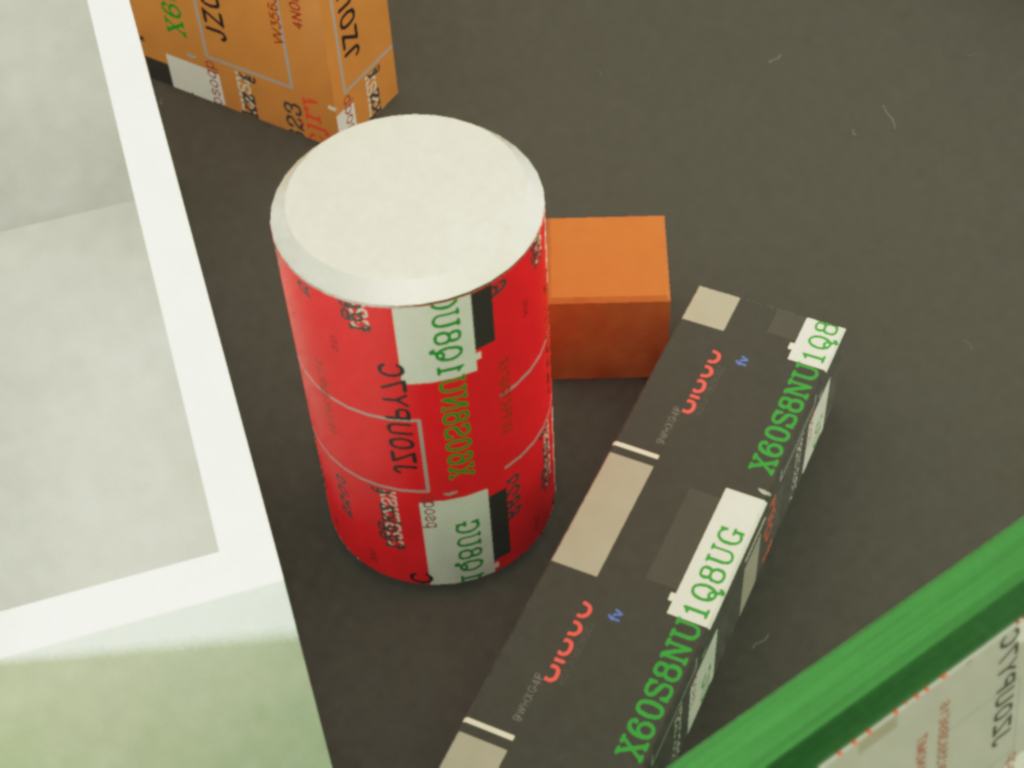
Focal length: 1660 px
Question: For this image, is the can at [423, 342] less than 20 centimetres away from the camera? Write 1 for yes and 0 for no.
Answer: 0

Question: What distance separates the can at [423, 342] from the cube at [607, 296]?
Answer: 11.4 centimetres

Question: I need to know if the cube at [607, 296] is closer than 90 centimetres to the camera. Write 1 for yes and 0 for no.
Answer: 1

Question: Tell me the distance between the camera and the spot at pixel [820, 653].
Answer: 45.0 centimetres

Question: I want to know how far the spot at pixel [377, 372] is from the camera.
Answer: 39.8 centimetres

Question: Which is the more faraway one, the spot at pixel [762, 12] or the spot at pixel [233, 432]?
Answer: the spot at pixel [762, 12]

